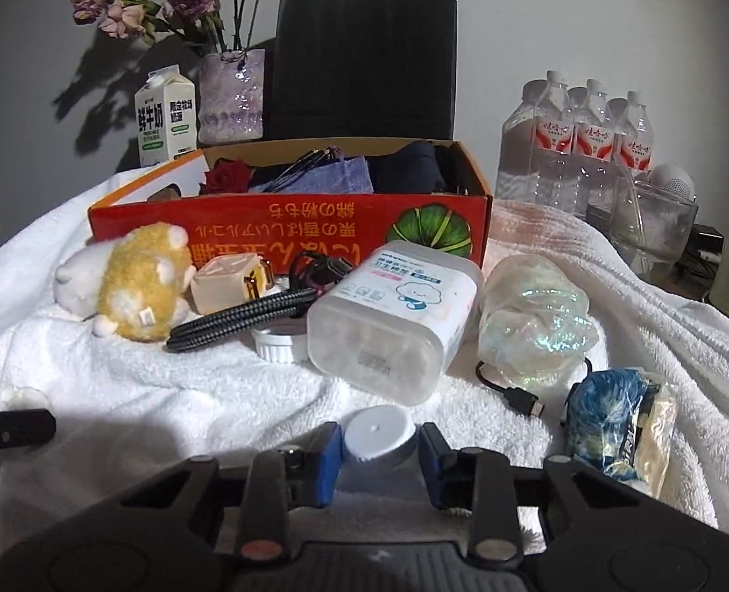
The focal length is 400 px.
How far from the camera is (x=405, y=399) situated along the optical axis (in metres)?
0.166

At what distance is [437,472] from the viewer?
9.5 centimetres

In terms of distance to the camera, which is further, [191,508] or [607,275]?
[607,275]

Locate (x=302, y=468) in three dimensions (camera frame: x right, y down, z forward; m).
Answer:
(-0.016, 0.044, 0.096)

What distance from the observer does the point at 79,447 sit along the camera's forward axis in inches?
5.58

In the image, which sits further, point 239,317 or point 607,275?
point 607,275

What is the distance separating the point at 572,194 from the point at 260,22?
22.24 inches

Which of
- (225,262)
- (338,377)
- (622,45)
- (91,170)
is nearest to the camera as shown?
(338,377)

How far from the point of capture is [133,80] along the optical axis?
644mm

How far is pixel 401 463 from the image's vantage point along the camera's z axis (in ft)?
0.449

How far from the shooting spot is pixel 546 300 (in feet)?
0.535

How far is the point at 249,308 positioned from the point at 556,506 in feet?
0.518

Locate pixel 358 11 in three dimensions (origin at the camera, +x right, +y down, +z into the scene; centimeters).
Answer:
(-1.2, -37.4, 42.7)

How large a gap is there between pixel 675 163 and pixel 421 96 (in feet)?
1.310

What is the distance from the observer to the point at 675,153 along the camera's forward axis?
44.4cm

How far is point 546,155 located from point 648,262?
275 mm

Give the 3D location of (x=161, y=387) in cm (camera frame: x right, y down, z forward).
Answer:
(-10.1, 4.3, 17.7)

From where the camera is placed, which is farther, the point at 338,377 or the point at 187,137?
the point at 187,137

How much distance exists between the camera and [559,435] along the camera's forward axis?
0.141 m

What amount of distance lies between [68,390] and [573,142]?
600mm

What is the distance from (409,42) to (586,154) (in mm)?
275

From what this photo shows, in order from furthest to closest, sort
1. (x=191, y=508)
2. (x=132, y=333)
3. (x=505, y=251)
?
1. (x=505, y=251)
2. (x=132, y=333)
3. (x=191, y=508)

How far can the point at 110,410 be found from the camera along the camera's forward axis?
0.167 m
